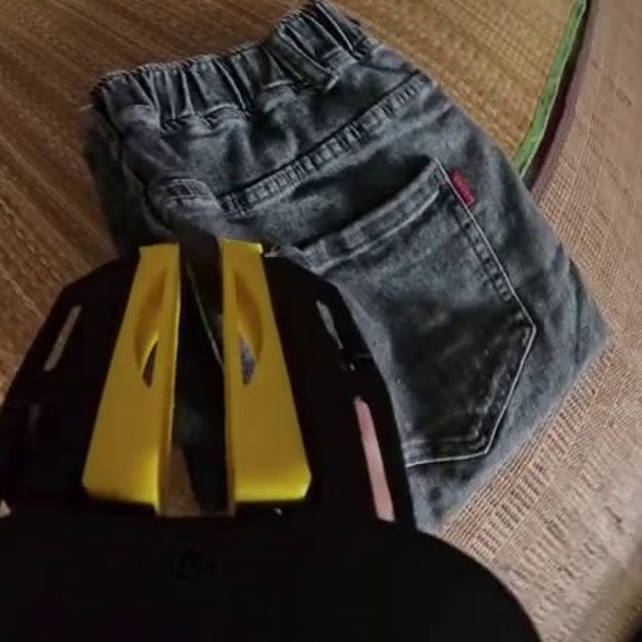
- distance the surface at [517, 98] to the surface at [566, 142]: 85 mm.
- lens-to-surface at [438, 23] distance: 431 mm.
- distance from camera to the surface at [566, 142]: 455 mm.
- less depth (the surface at [82, 29] vs the surface at [411, 36]): The surface at [82, 29].
- the surface at [517, 98] camera range: 443 mm.
- the surface at [43, 217] depth (from camera): 291 mm.
- the surface at [89, 69] distance from lens: 316 mm.
